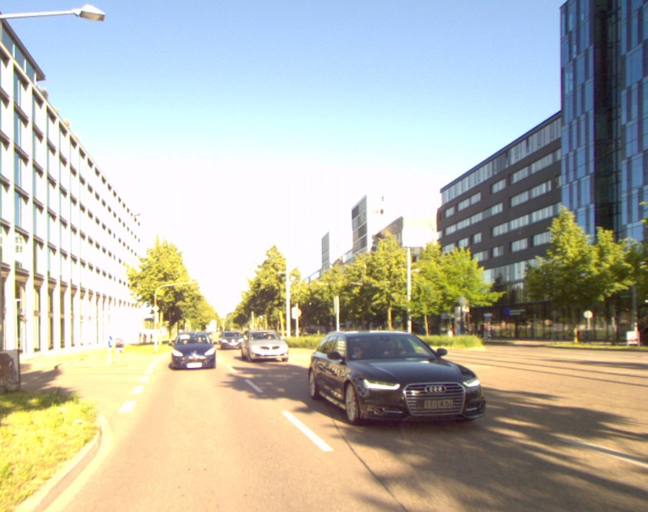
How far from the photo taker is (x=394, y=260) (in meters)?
53.6

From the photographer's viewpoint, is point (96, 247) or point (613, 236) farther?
point (96, 247)

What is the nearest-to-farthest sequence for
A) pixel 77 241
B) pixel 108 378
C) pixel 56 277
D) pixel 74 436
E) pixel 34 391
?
1. pixel 74 436
2. pixel 34 391
3. pixel 108 378
4. pixel 56 277
5. pixel 77 241

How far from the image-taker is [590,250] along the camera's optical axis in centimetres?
4611

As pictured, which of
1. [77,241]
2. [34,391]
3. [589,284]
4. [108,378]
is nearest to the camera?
[34,391]

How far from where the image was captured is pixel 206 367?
1826cm

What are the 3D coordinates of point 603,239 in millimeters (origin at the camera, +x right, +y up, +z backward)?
(20985, 846, -46203)

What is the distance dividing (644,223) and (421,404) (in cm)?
3432

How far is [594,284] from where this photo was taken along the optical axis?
4473 centimetres

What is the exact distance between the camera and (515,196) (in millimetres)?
82974

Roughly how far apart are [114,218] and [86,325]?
19.4 meters

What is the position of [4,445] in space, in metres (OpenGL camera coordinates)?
(-4.53, -2.63, -6.10)

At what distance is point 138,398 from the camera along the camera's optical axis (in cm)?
1169

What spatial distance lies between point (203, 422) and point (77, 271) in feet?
178

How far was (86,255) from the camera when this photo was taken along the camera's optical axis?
195ft

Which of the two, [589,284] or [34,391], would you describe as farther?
[589,284]

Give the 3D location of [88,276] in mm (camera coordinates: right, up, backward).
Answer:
(-29979, -2253, -59252)

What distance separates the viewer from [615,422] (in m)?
8.93

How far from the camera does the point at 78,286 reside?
5482 centimetres

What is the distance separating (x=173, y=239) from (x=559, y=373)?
40.3 meters

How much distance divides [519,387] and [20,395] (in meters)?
12.6

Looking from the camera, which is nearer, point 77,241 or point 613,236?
point 613,236

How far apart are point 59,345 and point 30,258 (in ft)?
36.2
